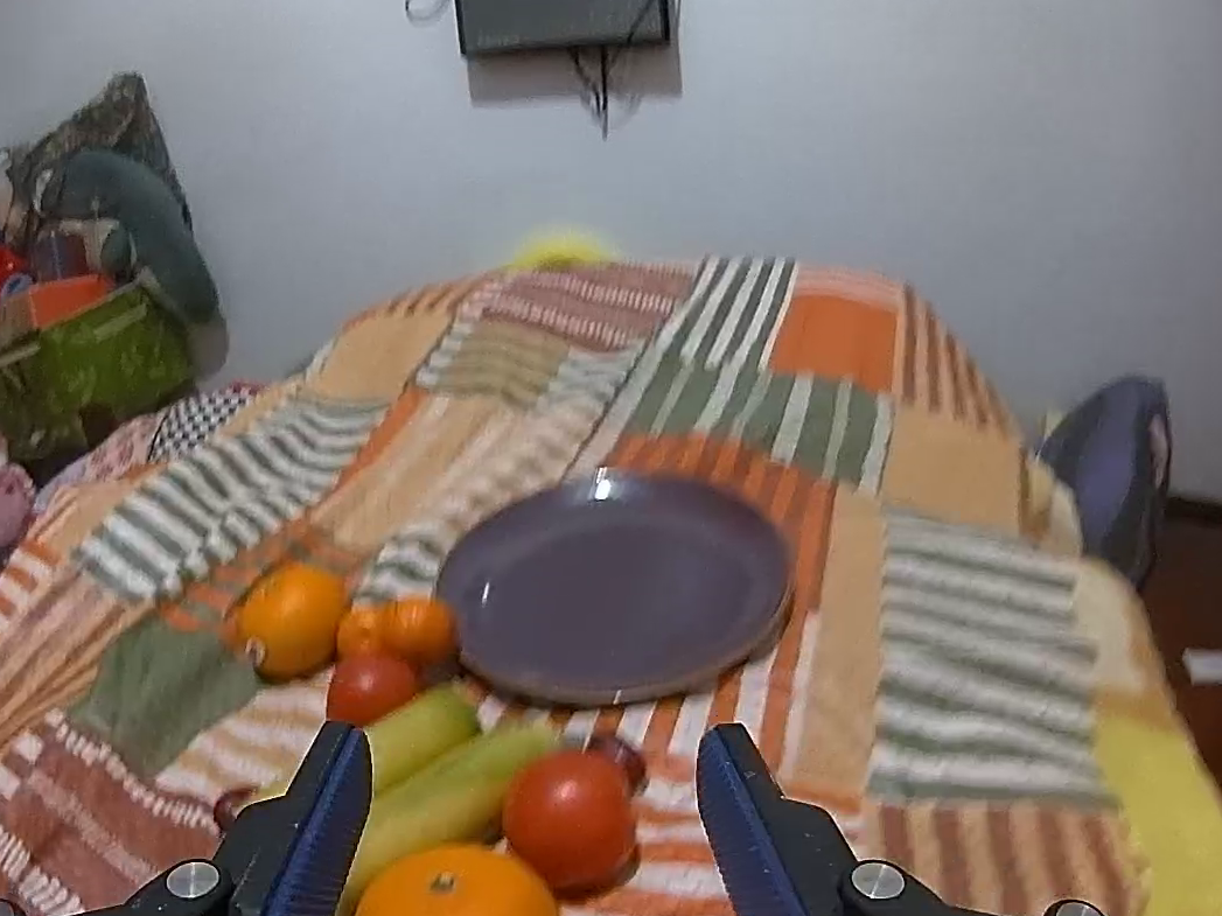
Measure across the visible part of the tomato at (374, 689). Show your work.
Actual span ≈ 3.9 cm
Opposite edges: (329, 683), (414, 696)
Span in pixels = √((414 - 329)² + (696 - 683)²) = 86 px
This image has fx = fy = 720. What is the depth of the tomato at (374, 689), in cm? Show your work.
Depth = focal length · actual span / span in pixels = 720 · 3.9 / 86 = 32.7 cm
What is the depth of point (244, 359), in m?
1.70
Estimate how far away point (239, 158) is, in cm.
137.7
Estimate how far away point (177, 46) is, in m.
1.22
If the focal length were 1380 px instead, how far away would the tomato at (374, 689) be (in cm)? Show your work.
Depth = focal length · actual span / span in pixels = 1380 · 3.9 / 86 = 62.6 cm
